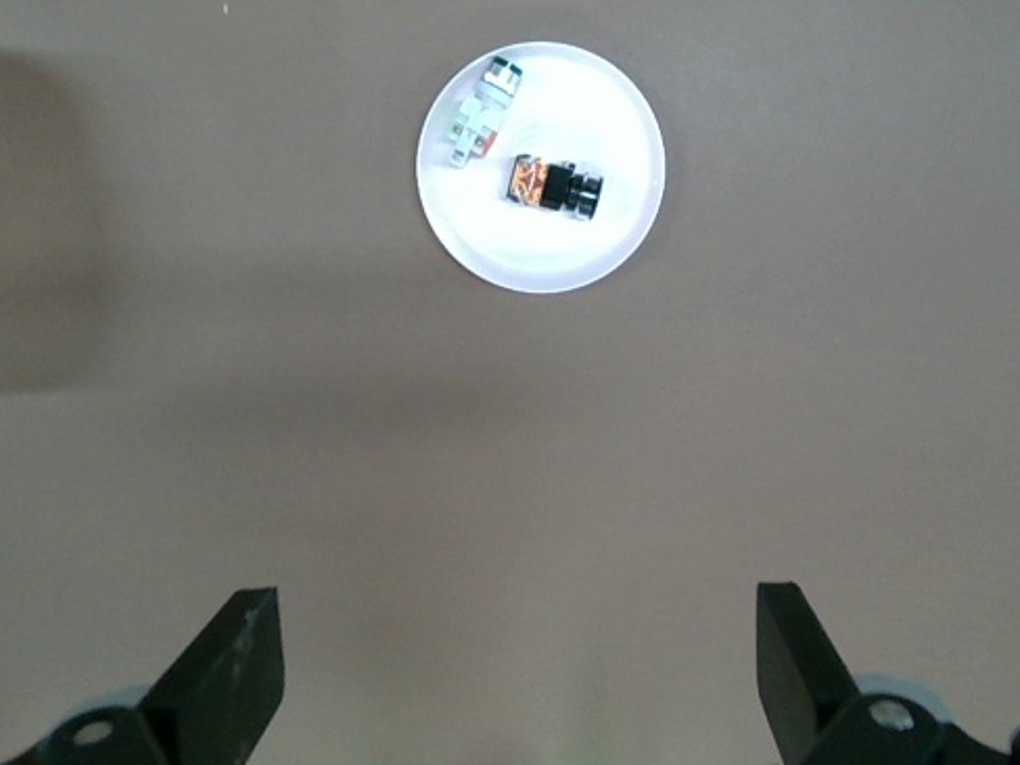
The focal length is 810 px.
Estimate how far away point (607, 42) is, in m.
0.60
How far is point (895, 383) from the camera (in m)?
0.66
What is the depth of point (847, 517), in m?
0.68
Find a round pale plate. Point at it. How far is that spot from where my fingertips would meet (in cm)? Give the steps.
Where the fingertips would meet: pixel (518, 601), depth ≈ 16.4 cm
Round pale plate: pixel (577, 109), depth ≈ 60.5 cm
Forward = object depth - fingertip depth = 60.5 - 16.4 = 44.1 cm
Right of the fingertips ≈ 1.5 cm
Down from the fingertips ≈ -20.7 cm
Straight-line distance = sqrt(forward^2 + right^2 + down^2) = sqrt(44.1^2 + 1.5^2 + (-20.7)^2) = 48.7 cm
